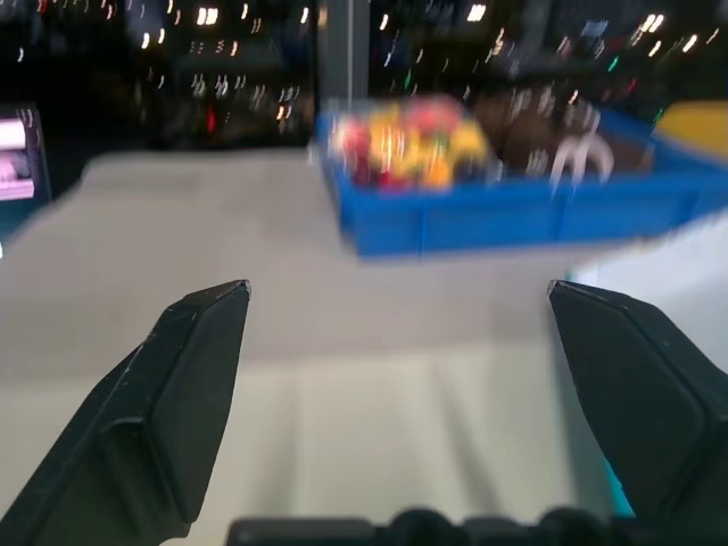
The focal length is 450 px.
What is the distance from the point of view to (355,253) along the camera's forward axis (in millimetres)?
365

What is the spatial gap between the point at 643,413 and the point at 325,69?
0.802 metres

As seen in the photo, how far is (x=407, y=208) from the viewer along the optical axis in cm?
32.6

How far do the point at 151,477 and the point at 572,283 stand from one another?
0.286 ft

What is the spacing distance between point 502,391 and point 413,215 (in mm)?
146

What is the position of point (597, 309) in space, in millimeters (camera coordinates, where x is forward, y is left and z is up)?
(85, -45, -6)

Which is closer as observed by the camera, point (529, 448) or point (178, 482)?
point (178, 482)

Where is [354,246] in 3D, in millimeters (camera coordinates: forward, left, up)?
(374, 6, 26)

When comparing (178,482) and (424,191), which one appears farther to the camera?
(424,191)

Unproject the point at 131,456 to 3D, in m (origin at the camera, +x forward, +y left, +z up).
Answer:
(0.060, 0.031, -0.024)

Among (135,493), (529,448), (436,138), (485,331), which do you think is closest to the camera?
(135,493)

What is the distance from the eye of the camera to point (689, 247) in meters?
0.250

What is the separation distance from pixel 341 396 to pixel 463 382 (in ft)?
0.216

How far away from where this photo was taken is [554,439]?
0.211 meters

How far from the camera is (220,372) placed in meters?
0.082

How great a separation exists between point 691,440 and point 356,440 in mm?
166

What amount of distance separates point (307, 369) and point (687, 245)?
0.225 m

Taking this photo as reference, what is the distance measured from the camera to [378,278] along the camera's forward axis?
1.098ft

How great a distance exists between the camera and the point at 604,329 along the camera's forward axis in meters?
0.082

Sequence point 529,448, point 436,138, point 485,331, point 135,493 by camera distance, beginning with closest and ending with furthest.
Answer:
point 135,493, point 529,448, point 485,331, point 436,138

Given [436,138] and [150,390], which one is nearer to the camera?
[150,390]

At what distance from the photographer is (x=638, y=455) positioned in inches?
2.83

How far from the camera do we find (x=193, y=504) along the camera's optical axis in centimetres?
7.2
